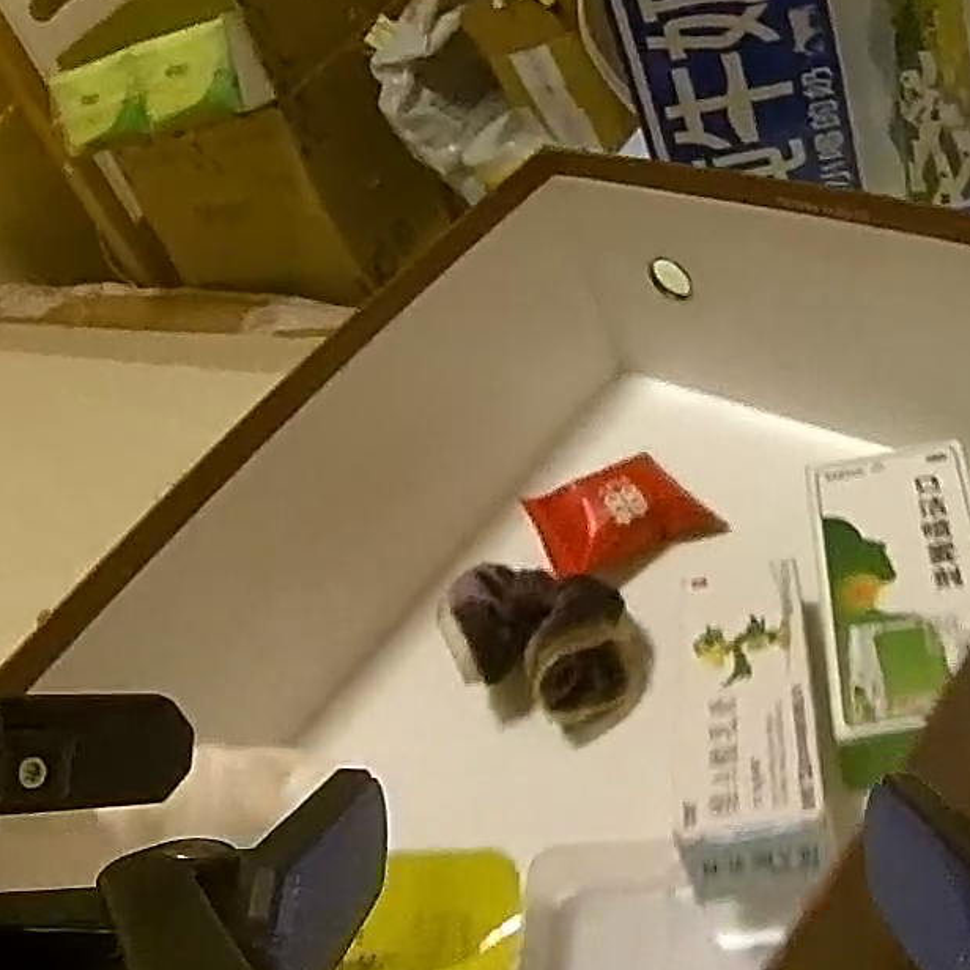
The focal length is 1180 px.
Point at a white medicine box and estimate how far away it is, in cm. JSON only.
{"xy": [748, 733], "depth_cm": 31.1}
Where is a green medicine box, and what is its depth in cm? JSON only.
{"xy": [898, 591], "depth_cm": 35.3}
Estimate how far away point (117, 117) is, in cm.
105.2
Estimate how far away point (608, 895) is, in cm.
34.0
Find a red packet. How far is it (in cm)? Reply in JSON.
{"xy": [622, 512], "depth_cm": 41.7}
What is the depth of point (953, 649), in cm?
33.2
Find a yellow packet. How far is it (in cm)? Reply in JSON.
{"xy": [433, 937], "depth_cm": 30.9}
